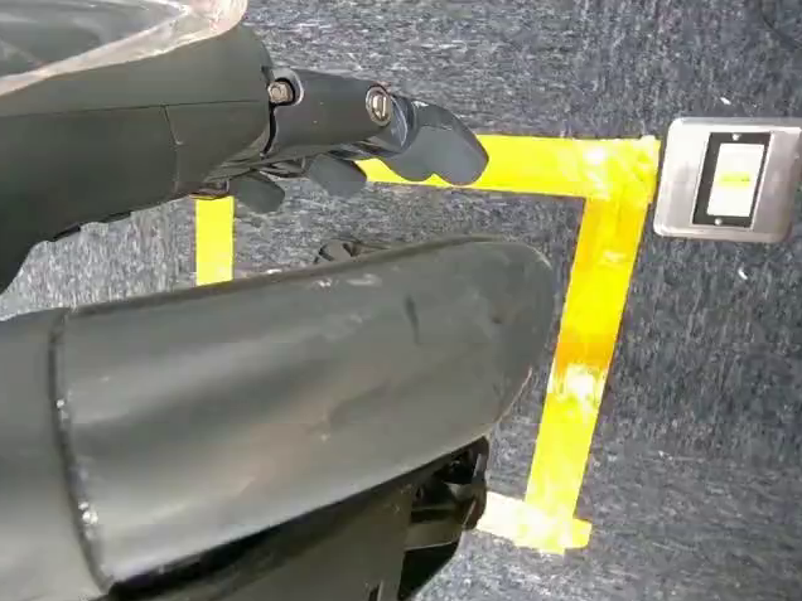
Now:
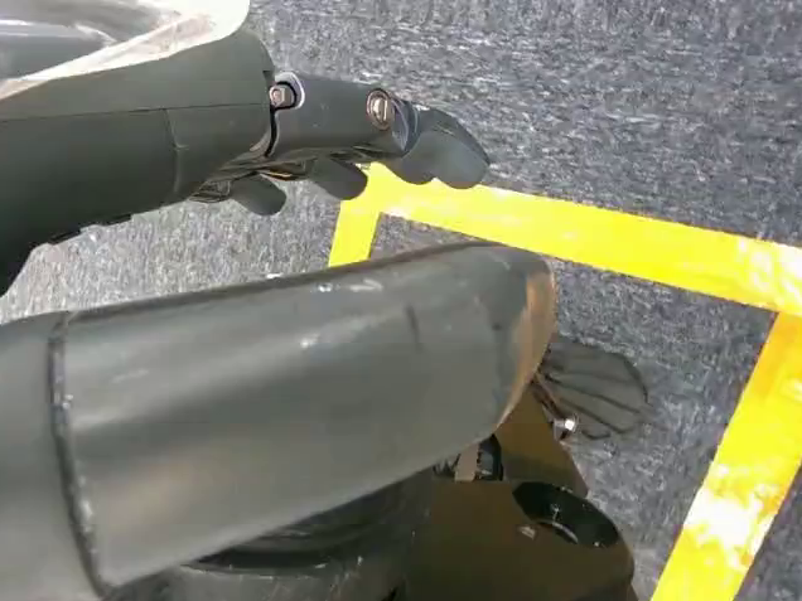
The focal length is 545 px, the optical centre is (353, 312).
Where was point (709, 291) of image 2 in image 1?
[531, 190]
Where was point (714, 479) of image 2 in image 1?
[562, 346]
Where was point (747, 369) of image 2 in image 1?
[571, 250]
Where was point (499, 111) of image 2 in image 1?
[326, 54]
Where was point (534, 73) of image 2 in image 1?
[350, 13]
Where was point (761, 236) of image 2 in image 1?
[562, 135]
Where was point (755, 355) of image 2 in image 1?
[576, 237]
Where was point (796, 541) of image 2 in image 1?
[627, 379]
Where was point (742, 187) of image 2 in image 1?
[541, 95]
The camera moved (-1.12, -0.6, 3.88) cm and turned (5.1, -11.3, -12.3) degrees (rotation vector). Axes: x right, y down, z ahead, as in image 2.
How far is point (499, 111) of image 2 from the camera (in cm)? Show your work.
Match in image 1: (326, 54)
Lens distortion: small
Without the rotation = (326, 54) rotated by (-5.1, 11.3, 12.3) degrees = (482, 118)
Disparity in x = 482 − 499 = -17 px
Pixels from centre = 482 − 353 = 129 px
Depth = (focal length × move right − pixels from centre × move ahead) / disparity = (545 × (-1.12) − 129 × 3.88) / (-17) = (-610.4 − 500.52) / (-17) = -1110.92 / (-17) = 65.3 cm
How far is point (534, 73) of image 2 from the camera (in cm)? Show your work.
Match in image 1: (350, 13)
Lens distortion: small
Without the rotation = (350, 13) rotated by (-5.1, 11.3, 12.3) degrees = (514, 83)
Disparity in x = 514 − 534 = -20 px
Pixels from centre = 514 − 353 = 161 px
Depth = (focal length × move right − pixels from centre × move ahead) / disparity = (545 × (-1.12) − 161 × 3.88) / (-20) = (-610.4 − 624.68) / (-20) = -1235.08 / (-20) = 61.8 cm
